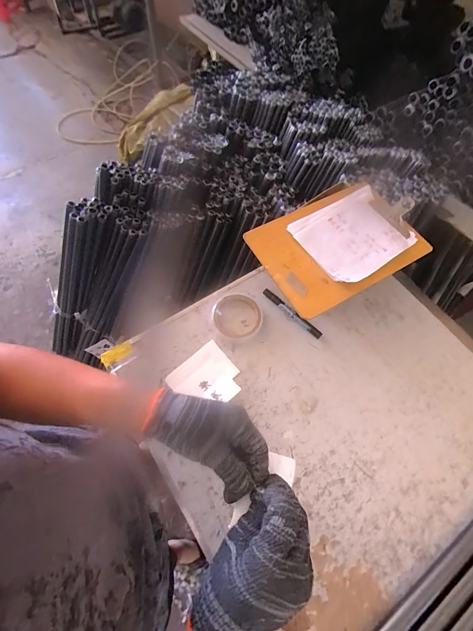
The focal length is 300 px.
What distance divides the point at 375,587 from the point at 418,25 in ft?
4.634

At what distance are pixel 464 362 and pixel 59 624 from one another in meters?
0.668

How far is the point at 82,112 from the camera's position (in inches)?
79.43

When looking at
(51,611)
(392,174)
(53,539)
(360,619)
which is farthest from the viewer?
(392,174)

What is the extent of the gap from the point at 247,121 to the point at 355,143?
32.4 cm

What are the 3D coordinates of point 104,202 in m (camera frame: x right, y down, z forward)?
(-0.332, -0.284, 0.750)

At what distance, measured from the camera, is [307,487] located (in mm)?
462

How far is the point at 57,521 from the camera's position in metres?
0.219

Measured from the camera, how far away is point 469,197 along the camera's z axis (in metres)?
0.728

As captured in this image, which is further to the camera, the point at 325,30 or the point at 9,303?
the point at 9,303

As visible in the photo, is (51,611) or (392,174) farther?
(392,174)

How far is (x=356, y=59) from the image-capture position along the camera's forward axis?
0.950 meters

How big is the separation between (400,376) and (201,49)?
2.639 m

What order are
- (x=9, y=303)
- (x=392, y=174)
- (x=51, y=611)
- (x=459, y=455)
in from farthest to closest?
(x=9, y=303) > (x=392, y=174) > (x=459, y=455) > (x=51, y=611)

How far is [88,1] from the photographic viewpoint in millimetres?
1946

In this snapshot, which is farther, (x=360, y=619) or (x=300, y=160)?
(x=300, y=160)

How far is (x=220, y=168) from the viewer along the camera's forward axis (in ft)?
2.825

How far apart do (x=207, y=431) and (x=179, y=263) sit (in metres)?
0.666

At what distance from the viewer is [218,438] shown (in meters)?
0.293

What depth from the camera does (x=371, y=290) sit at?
609mm

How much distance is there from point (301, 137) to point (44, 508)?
2.987 ft

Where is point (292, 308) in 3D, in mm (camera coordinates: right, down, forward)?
(109, -13, 582)

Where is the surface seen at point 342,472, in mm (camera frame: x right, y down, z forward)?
(169, 250, 474)
